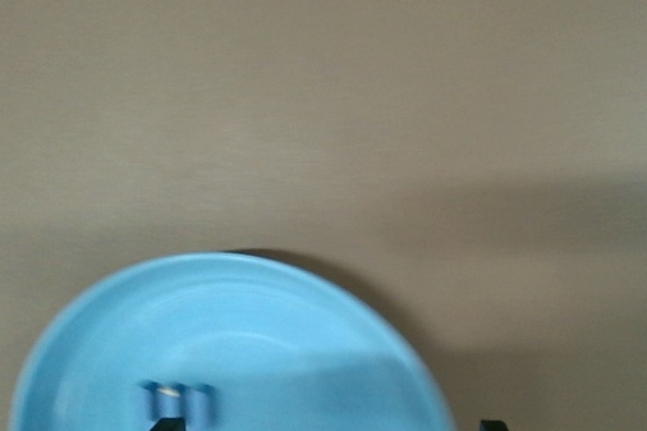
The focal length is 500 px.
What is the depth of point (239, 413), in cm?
23.2
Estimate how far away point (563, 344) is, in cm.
21.7
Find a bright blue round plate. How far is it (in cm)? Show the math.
Location: (335, 371)
Endpoints: (12, 407), (446, 407)
Apparent span = 446 - 12 = 434 px
Real span: about 19.0 cm
Depth = focal length * real span / apparent span = 500 * 19.0 / 434 = 21.9 cm
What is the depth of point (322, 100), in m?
0.215
